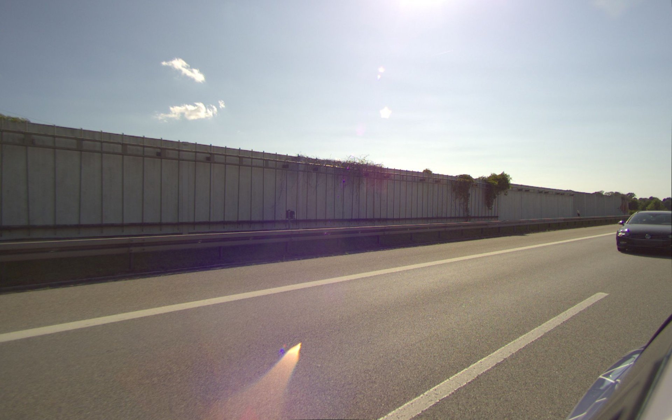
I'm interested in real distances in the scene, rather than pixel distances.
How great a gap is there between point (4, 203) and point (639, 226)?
60.2 ft

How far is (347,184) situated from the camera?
14.0 meters

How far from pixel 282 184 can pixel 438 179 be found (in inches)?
380

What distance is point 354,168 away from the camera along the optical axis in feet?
45.3

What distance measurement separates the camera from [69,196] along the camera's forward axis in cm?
816

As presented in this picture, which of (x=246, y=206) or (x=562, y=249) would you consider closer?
(x=246, y=206)

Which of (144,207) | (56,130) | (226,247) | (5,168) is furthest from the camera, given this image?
(226,247)

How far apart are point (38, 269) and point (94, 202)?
2.08m

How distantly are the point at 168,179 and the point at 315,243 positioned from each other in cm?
481

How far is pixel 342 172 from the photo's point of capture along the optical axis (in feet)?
45.1

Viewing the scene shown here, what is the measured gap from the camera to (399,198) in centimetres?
1607

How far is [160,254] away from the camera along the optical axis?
8.78 m

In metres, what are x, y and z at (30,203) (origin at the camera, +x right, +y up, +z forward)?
(-6.67, 0.05, 7.71)

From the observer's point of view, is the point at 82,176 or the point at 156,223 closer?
the point at 82,176

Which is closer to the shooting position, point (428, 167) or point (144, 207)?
point (144, 207)

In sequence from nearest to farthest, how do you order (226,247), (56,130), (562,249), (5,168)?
(5,168)
(56,130)
(226,247)
(562,249)

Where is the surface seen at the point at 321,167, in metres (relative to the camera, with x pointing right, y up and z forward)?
(-0.38, 1.36, 12.89)

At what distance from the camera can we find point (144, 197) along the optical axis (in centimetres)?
910

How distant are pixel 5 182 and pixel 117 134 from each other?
244 centimetres

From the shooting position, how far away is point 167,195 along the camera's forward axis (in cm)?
957

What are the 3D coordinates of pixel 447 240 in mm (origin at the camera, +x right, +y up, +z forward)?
(5063, -1442, 15118)

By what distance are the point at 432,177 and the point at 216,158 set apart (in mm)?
10996

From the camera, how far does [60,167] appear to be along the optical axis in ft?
26.4
